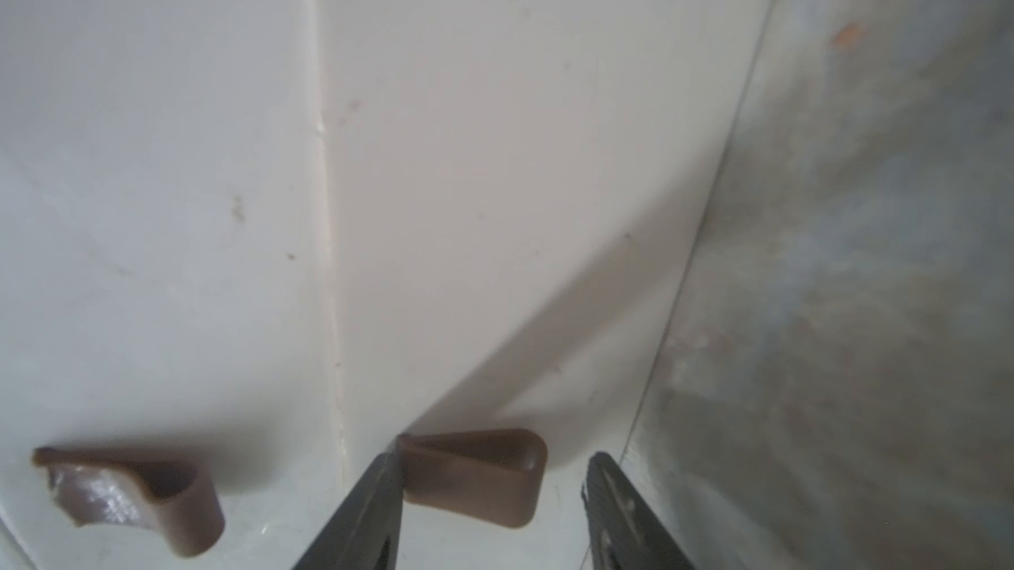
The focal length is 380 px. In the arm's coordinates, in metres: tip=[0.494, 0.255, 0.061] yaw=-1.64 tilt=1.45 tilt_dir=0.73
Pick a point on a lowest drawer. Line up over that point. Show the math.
Lowest drawer: pixel (495, 155)
Spot straight below the gripper: (494, 466)
Gap right in the image ≈ 0.041 m
Gap up in the image ≈ 0.057 m
Image right, in the arm's axes = (cos(yaw), sin(yaw)) = (cos(-1.64), sin(-1.64)) = (-0.069, -0.998)
Image up, in the arm's axes = (-sin(yaw), cos(yaw)) = (0.998, -0.069)
Move = gap right × image right + gap up × image up = 0.041 × (-0.069, -0.998) + 0.057 × (0.998, -0.069) = (0.054, -0.045) m
Goal = tip + move = (0.494, 0.255) + (0.054, -0.045) = (0.548, 0.210) m
Distance to move = √(0.054² + (-0.045)²) = 0.070 m
Lined up before the move (within 0.02 m)? 0.070 ≥ 0.02, so no
